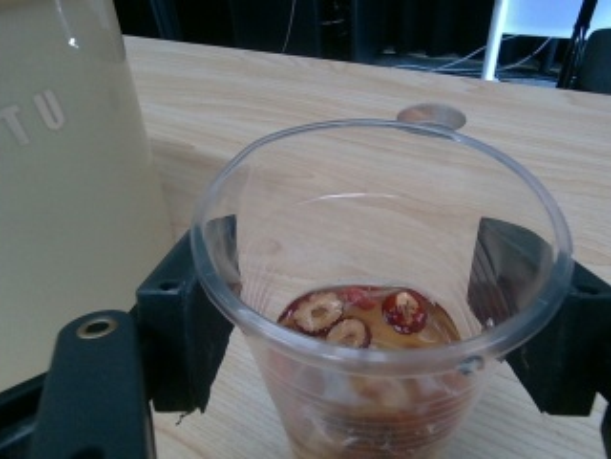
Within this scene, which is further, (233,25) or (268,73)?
(233,25)

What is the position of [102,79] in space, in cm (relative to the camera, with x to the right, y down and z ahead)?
(-7.0, -5.2, 14.3)

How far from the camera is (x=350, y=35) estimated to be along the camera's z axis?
158.7 cm

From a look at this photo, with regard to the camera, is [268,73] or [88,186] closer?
[88,186]

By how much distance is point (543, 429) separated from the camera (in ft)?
0.444

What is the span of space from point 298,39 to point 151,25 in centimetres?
48.7

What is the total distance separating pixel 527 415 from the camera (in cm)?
13.9

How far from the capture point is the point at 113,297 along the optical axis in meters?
0.173

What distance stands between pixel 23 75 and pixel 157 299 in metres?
0.092

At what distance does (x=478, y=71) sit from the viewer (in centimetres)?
176.3

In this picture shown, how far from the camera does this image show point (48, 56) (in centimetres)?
12.3

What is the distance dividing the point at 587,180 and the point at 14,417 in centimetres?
27.2

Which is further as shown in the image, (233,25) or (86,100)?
(233,25)

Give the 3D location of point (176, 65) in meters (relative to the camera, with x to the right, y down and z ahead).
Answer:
(-0.136, -0.173, 0.441)

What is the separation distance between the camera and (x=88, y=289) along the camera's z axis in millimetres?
162

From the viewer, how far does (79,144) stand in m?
0.141

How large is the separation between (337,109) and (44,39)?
0.234m
